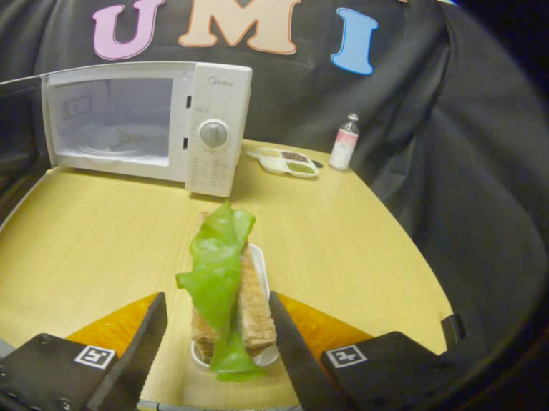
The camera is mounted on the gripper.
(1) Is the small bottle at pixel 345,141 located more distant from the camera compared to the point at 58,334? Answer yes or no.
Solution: Yes.
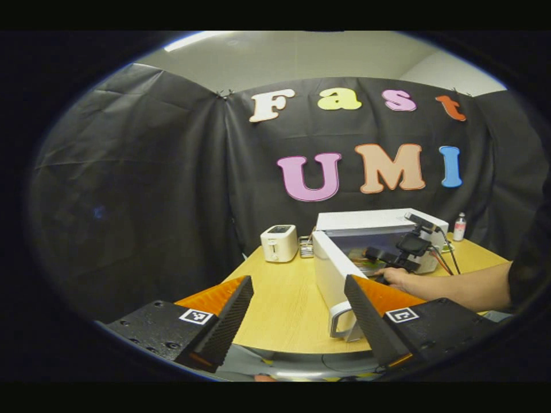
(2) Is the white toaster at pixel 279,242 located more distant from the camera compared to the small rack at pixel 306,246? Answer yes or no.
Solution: No.
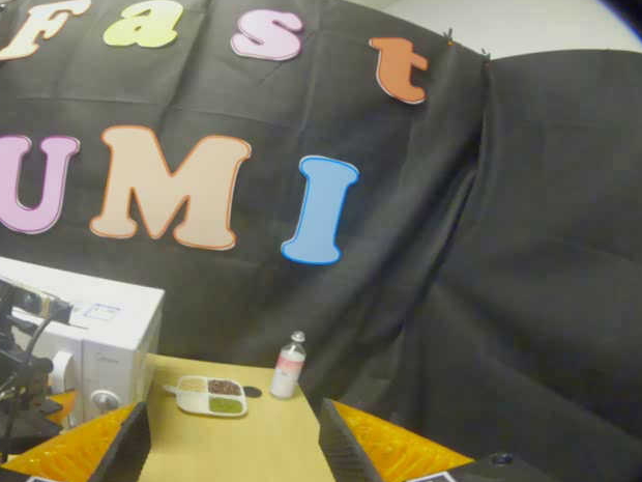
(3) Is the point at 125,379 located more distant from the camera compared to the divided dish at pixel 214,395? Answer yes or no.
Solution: No.
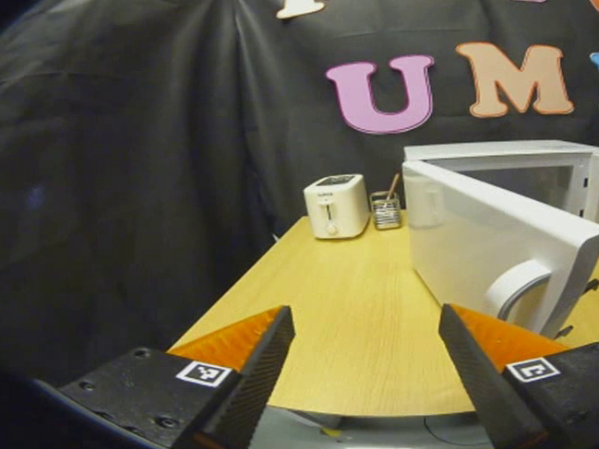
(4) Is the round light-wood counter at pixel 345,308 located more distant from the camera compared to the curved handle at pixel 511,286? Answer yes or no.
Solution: Yes.
